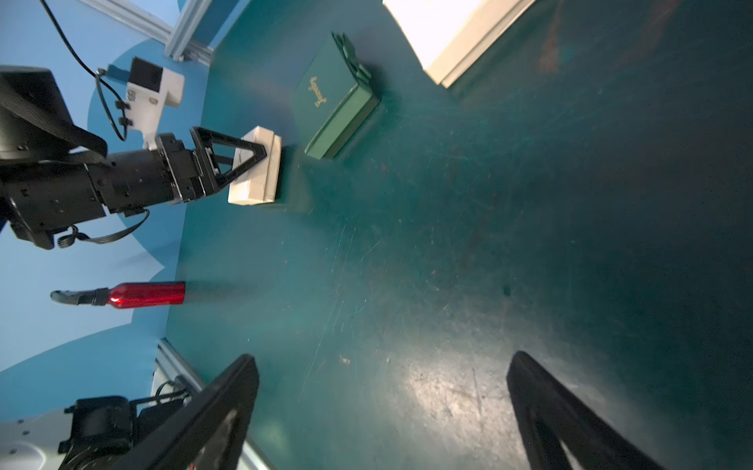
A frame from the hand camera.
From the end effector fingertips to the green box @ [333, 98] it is 22.5 centimeters.
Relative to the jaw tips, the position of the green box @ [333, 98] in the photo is higher.
